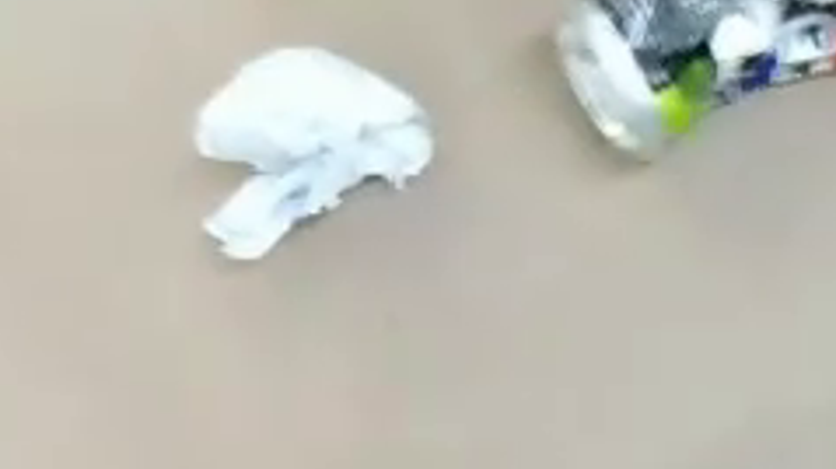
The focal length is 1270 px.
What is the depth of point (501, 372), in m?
0.348
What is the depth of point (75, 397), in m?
0.340
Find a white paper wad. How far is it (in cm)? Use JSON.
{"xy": [306, 141], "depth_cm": 33.8}
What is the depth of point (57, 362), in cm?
34.1
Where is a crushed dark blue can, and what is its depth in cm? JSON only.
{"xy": [771, 12], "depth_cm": 33.5}
